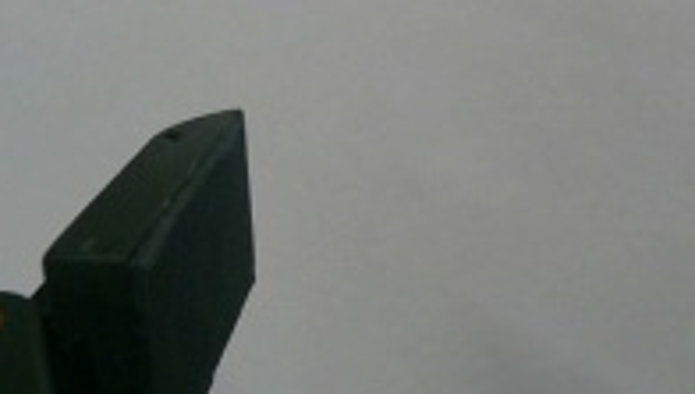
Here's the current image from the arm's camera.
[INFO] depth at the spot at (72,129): 0.217 metres
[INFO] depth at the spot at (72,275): 0.070 metres
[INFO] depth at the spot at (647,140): 0.178 metres
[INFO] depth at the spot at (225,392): 0.175 metres
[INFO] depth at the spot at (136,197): 0.079 metres
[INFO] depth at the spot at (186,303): 0.078 metres
